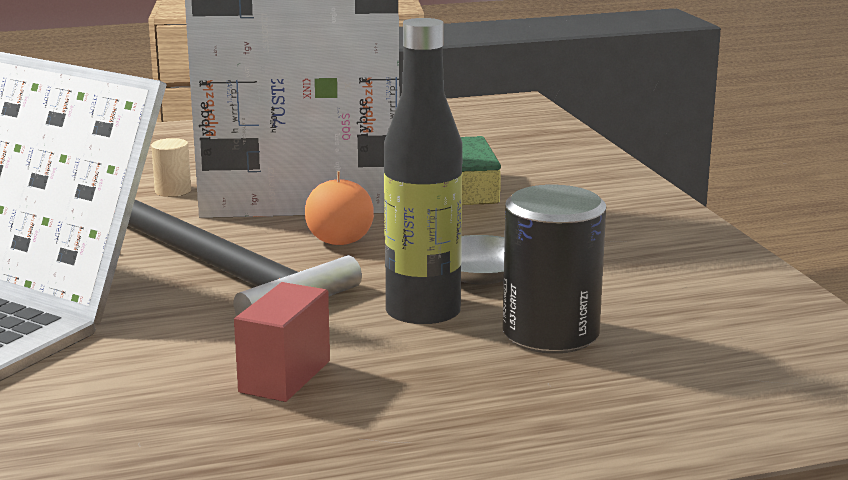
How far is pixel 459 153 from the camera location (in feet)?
3.357

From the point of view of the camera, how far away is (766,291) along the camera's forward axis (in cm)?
111.4

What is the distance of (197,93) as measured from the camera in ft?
4.038

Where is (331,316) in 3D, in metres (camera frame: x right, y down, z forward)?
(-0.073, 0.060, 1.069)

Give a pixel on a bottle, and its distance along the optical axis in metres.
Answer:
(423,187), 1.014 metres

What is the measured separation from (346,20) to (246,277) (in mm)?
260

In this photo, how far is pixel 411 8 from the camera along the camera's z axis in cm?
271.6

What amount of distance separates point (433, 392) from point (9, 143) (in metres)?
0.422

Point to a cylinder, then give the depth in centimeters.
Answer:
(171, 167), 131.9 centimeters

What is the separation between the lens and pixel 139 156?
3.414ft

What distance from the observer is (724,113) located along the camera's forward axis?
4293mm

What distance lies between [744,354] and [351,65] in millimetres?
450

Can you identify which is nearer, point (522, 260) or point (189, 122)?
point (522, 260)

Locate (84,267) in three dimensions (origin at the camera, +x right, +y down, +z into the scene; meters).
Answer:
(-0.262, 0.021, 1.046)

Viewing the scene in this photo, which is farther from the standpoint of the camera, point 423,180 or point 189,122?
point 189,122

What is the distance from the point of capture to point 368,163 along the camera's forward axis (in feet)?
4.156

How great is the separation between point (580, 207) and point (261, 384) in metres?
0.261

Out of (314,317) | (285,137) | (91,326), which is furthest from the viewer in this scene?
(285,137)

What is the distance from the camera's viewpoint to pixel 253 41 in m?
1.217
